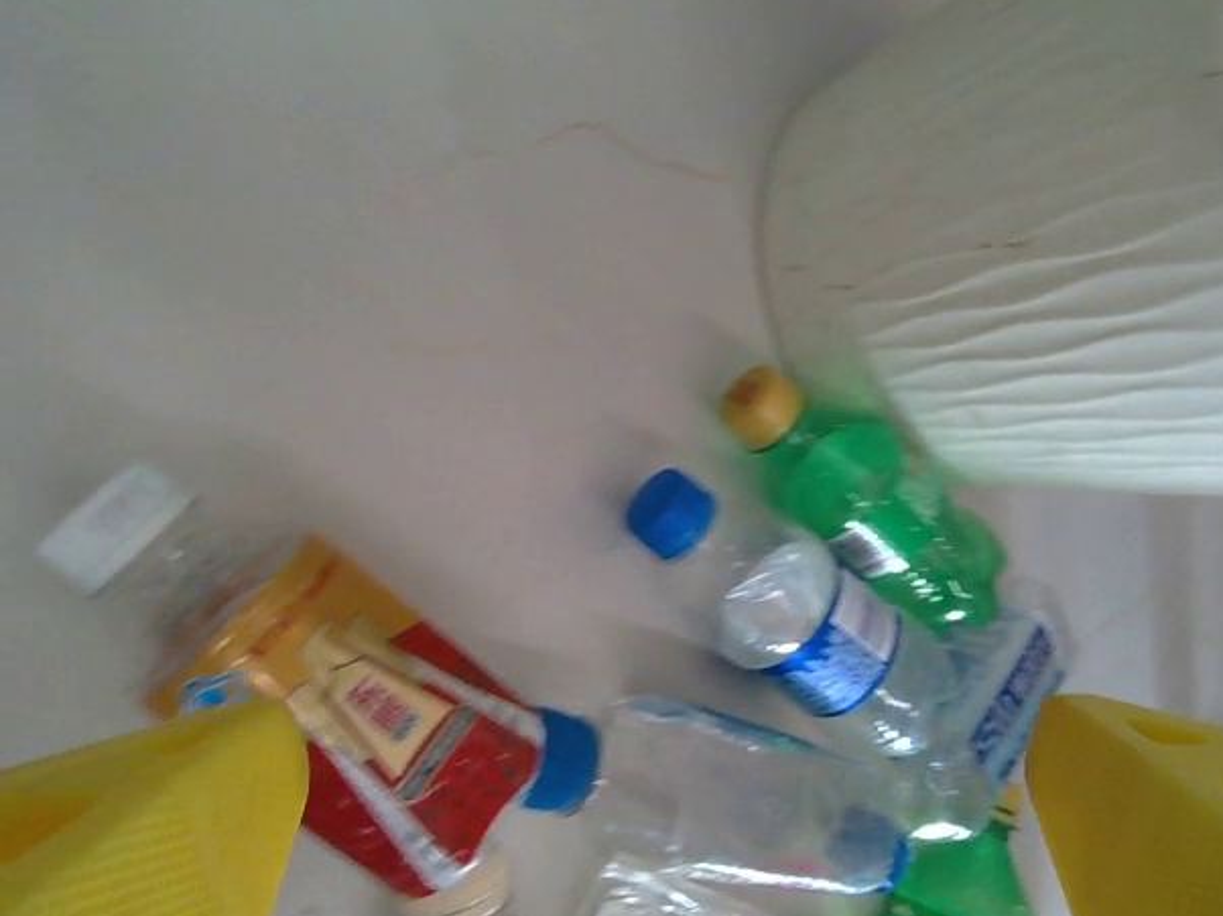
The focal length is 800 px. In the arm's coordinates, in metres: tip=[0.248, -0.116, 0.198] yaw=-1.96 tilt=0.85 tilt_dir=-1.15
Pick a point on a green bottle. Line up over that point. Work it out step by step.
Green bottle: pixel (959, 884)
Spot straight below the gripper: (347, 642)
Gap right in the picture ≈ 0.273 m
Gap up in the picture ≈ -0.130 m
Picture right, in the arm's axes = (cos(yaw), sin(yaw)) = (cos(-1.96), sin(-1.96)) = (-0.379, -0.925)
Picture up, in the arm's axes = (-sin(yaw), cos(yaw)) = (0.925, -0.379)
Move = gap right * picture right + gap up * picture up = 0.273 * (-0.379, -0.925) + (-0.130) * (0.925, -0.379) = (-0.224, -0.203) m
Goal = tip + move = (0.248, -0.116) + (-0.224, -0.203) = (0.024, -0.319) m
Length of the move = sqrt((-0.224)^2 + (-0.203)^2) = 0.302 m
Lined up before moving (within 0.02 m)? 0.302 >= 0.02, so no
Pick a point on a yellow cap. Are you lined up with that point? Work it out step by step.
Yellow cap: pixel (760, 407)
Spot straight below the gripper: (347, 642)
Gap right in the picture ≈ 0.153 m
Gap up in the picture ≈ 0.073 m
Picture right, in the arm's axes = (cos(yaw), sin(yaw)) = (cos(-1.96), sin(-1.96)) = (-0.379, -0.925)
Picture up, in the arm's axes = (-sin(yaw), cos(yaw)) = (0.925, -0.379)
Move = gap right * picture right + gap up * picture up = 0.153 * (-0.379, -0.925) + 0.073 * (0.925, -0.379) = (0.010, -0.169) m
Goal = tip + move = (0.248, -0.116) + (0.010, -0.169) = (0.258, -0.285) m
Length of the move = sqrt(0.010^2 + (-0.169)^2) = 0.169 m
Lined up (within 0.02 m)? 0.169 >= 0.02, so no
